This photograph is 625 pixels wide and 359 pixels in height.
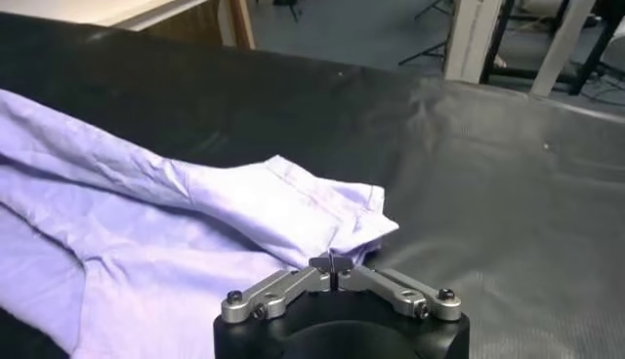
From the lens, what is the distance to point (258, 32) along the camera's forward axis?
9.526ft

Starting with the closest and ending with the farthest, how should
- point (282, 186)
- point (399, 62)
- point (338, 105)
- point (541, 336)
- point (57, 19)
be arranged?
1. point (541, 336)
2. point (282, 186)
3. point (338, 105)
4. point (57, 19)
5. point (399, 62)

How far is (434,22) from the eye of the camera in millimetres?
2835

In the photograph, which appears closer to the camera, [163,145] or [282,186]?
[282,186]

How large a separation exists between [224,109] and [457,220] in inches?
12.82

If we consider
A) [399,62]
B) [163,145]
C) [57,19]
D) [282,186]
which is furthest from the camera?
[399,62]

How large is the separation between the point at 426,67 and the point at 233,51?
195.3 centimetres

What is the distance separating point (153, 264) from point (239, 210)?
3.35 inches

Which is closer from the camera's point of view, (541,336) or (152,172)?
(541,336)

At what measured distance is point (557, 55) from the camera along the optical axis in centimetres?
111.2

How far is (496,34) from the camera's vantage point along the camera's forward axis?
178.9 centimetres

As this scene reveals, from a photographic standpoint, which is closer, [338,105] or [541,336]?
[541,336]

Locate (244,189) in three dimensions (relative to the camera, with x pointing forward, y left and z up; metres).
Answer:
(0.282, 0.061, -0.004)

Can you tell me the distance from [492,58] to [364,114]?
74.67 inches

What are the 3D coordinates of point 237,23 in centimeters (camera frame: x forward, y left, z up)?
(116.6, 27.9, 58.7)

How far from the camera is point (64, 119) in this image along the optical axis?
329mm

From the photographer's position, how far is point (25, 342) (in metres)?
0.24

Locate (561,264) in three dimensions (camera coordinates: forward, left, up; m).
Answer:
(0.255, -0.198, -0.064)

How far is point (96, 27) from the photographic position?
70.8 centimetres

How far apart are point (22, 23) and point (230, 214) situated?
2.870 ft

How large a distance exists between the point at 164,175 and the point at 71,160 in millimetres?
118

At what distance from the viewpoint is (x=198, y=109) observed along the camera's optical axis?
0.45m

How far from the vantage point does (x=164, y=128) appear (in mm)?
418
